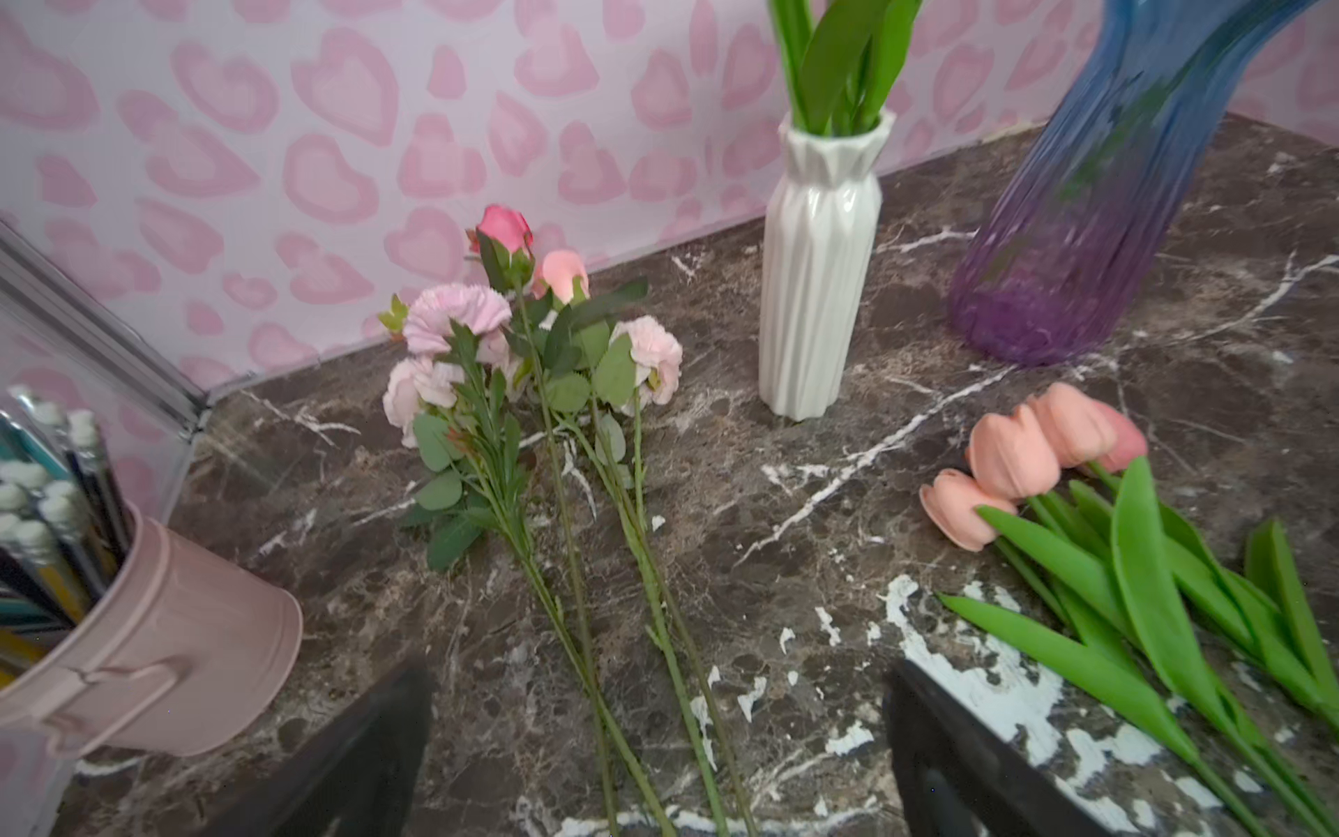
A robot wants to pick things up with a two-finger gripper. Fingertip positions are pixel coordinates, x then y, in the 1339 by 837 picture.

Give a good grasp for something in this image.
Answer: [[649, 590], [707, 636]]

